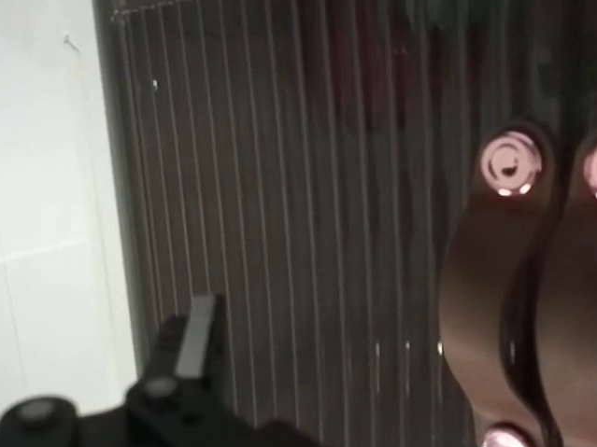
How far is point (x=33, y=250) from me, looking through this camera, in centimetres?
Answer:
110.1
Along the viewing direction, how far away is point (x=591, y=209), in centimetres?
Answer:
16.2
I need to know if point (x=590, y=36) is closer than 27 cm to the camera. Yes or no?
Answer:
Yes
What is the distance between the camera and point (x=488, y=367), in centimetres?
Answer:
17.7
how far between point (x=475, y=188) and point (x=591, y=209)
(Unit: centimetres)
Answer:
2.9
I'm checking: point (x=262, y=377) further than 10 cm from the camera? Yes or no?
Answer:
Yes
